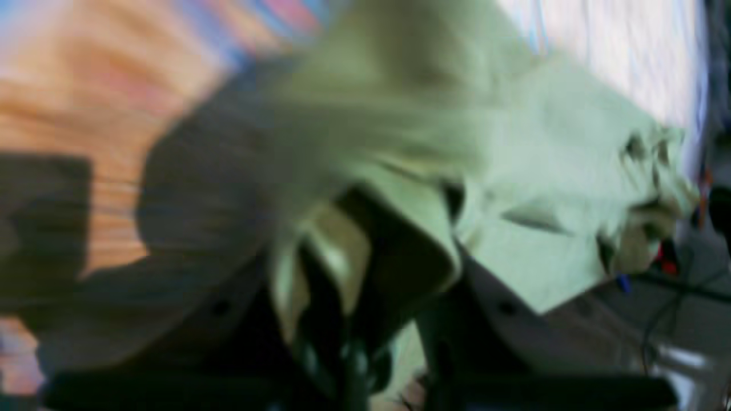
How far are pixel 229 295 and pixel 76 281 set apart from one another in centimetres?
4.5

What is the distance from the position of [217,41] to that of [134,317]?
81 millimetres

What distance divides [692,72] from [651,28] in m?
0.39

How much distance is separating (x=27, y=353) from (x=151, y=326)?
2.6cm

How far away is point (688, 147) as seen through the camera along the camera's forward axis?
2.523ft

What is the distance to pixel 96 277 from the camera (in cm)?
8.0

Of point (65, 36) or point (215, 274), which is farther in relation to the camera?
point (215, 274)

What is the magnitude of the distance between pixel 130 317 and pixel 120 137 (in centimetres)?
4.9

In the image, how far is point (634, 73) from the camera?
33.9cm

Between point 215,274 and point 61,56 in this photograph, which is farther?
point 215,274

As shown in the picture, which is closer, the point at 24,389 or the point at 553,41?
the point at 24,389

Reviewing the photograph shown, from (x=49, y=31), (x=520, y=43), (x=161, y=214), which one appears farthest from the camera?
(x=520, y=43)

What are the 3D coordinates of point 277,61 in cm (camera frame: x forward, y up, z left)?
(9.5, 4.5, 2.9)

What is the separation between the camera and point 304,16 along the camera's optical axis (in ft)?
0.32

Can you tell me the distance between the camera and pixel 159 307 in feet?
0.29

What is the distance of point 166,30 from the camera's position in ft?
0.26

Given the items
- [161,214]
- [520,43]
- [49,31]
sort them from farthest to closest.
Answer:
1. [520,43]
2. [161,214]
3. [49,31]

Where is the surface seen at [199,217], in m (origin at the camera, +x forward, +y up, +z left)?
(0.091, -0.003, 0.051)

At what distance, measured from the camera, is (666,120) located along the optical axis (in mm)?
515

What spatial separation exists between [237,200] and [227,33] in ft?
0.15

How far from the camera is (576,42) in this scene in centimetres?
22.5

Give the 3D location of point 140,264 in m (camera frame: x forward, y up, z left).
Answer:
(0.085, -0.015, 0.064)

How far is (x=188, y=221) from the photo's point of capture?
0.09m
